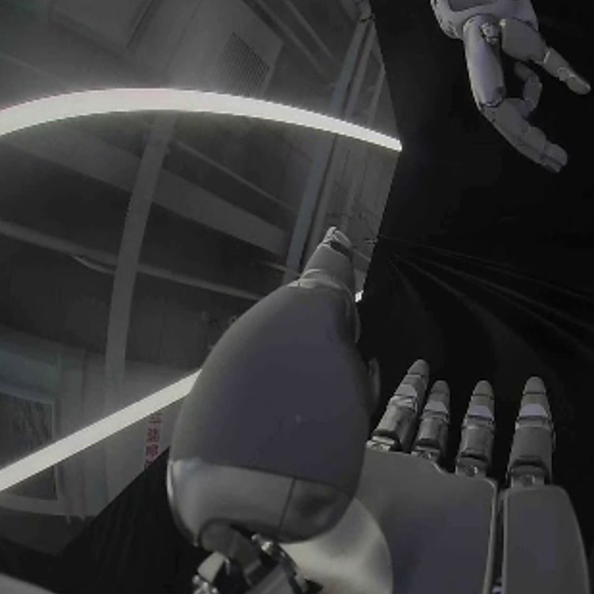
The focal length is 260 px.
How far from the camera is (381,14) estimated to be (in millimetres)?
1028

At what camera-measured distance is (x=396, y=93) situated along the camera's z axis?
51.79 inches

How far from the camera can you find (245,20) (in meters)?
1.846

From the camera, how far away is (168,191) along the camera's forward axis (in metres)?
1.996

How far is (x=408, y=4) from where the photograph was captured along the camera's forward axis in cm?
88.3

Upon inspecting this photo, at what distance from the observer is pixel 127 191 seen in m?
1.758

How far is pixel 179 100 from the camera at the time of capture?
1.174 meters
